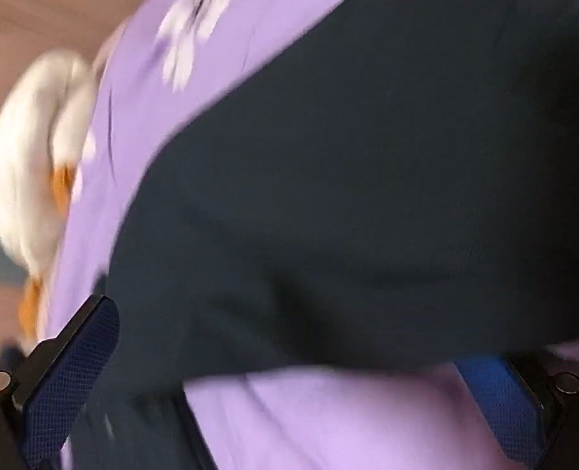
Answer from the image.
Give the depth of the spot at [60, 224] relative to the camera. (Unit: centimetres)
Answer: 77.6 centimetres
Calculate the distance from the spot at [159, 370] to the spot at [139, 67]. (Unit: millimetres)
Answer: 489 millimetres
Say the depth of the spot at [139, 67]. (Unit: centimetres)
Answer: 53.9 centimetres
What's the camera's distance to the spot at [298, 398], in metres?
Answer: 0.157 metres
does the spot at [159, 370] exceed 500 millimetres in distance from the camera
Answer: No
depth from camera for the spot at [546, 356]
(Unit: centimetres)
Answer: 8.6 centimetres
